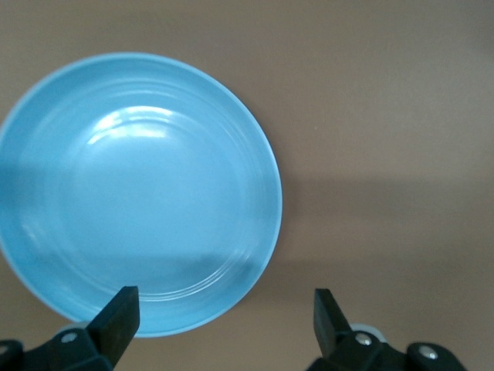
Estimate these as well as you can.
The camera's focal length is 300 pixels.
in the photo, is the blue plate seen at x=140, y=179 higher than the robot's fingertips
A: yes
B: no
A: yes
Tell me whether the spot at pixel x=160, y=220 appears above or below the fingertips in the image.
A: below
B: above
B: above
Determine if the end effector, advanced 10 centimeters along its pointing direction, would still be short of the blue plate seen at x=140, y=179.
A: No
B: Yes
A: No
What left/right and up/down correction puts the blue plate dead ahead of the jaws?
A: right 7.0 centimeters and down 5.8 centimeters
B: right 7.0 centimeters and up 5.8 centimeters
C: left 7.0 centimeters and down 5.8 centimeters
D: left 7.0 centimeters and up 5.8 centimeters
D: left 7.0 centimeters and up 5.8 centimeters
